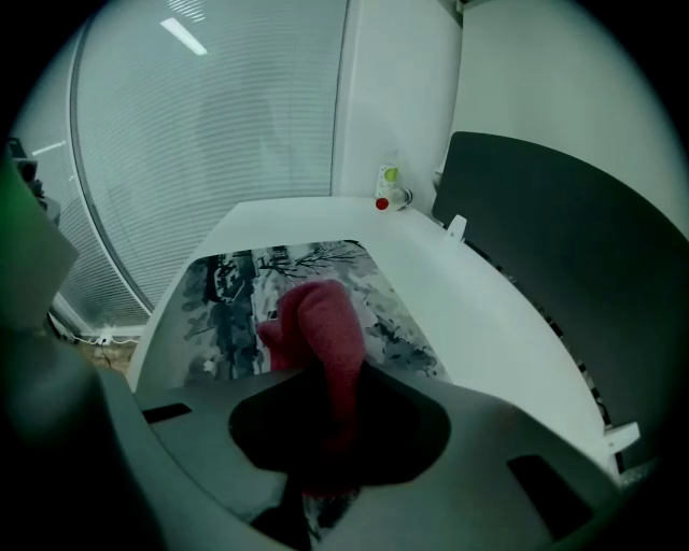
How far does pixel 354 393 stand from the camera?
0.090 metres

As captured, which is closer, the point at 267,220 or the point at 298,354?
the point at 298,354

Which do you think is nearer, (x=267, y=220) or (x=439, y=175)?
(x=267, y=220)

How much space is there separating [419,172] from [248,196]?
2.241 feet

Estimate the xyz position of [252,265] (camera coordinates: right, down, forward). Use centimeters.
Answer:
(-13.7, -2.0, 22.6)

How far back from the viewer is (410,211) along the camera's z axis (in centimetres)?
49.4

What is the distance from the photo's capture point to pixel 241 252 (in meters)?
0.250

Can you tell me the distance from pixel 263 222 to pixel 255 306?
0.259m

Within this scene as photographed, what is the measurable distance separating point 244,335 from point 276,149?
602 millimetres

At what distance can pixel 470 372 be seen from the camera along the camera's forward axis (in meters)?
0.123

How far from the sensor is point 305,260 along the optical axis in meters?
0.241

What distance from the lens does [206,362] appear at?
0.115 meters

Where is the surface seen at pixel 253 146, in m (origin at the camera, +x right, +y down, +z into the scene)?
(-0.306, -0.448, 0.423)

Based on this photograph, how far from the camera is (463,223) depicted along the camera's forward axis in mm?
325

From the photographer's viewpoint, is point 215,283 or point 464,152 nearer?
point 215,283

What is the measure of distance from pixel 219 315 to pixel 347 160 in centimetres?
59.5

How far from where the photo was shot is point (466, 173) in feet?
0.930

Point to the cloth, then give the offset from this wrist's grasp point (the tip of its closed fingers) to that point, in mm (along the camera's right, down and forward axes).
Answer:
[318, 322], offset (-10, -23, 2)
